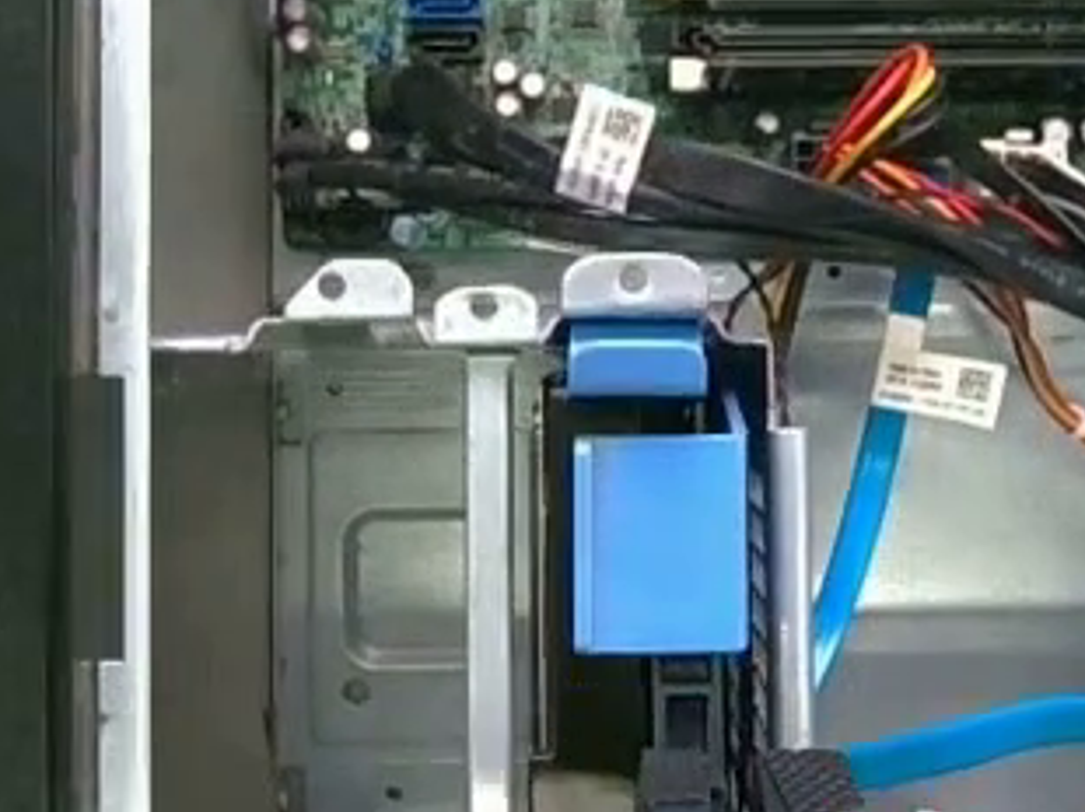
Suppose someone pokes the perforated drive cage so it slides left in the picture; does it go away from the centre or toward the centre of the frame? Answer: away from the centre
In the picture, if the disk slid a little to the right, would the sideways gap between the disk and the perforated drive cage widen? Answer: yes
A robot reported the disk as the less distant object compared with the perforated drive cage. Was that report accurate? Answer: yes
If two balls were rolled at equal speed straight from the camera, one to the disk and one to the perforated drive cage, which object would be hit later, the disk or the perforated drive cage? Answer: the perforated drive cage
